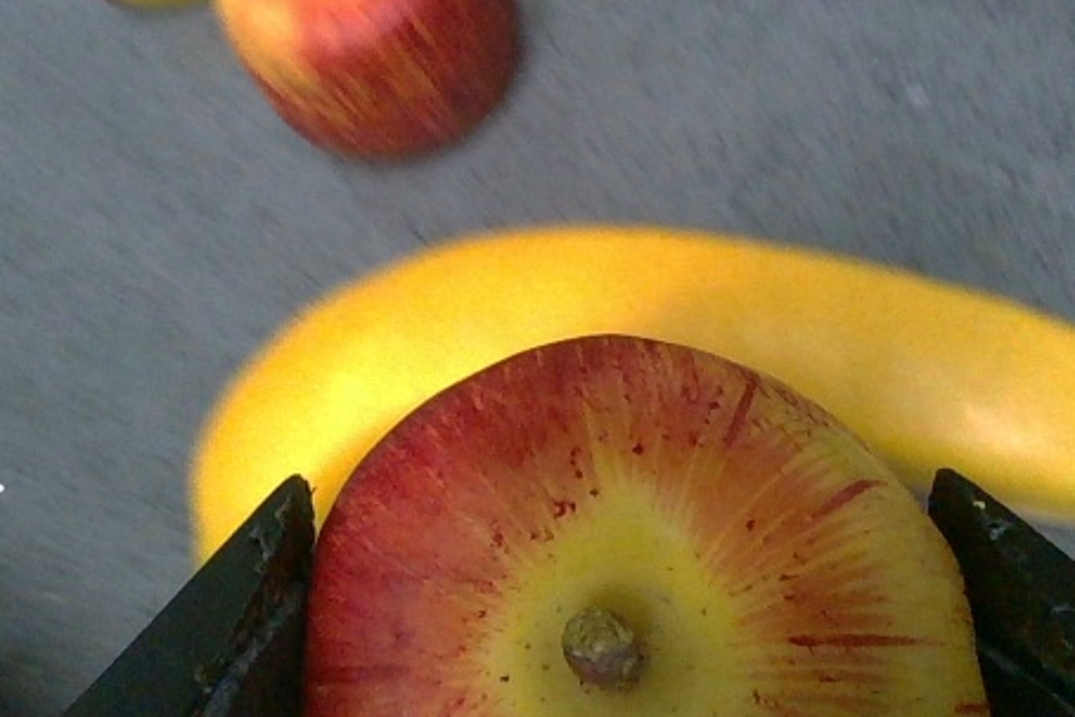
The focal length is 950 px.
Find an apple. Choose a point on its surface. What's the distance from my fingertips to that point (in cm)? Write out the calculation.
Where the fingertips would meet: at (614, 461), depth ~ 10.2 cm
Apple: at (626, 597), depth ~ 7.8 cm
Ahead = object depth - fingertip depth = 7.8 - 10.2 = -2.4 cm
Right of the fingertips ~ -0.1 cm
Down from the fingertips ~ 0.7 cm
Straight-line distance = sqrt(ahead**2 + right**2 + down**2) = sqrt((-2.4)**2 + (-0.1)**2 + 0.7**2) = 2.5 cm
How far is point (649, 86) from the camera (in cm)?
23.6
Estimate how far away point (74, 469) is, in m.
0.23
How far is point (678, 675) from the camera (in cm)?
7.5
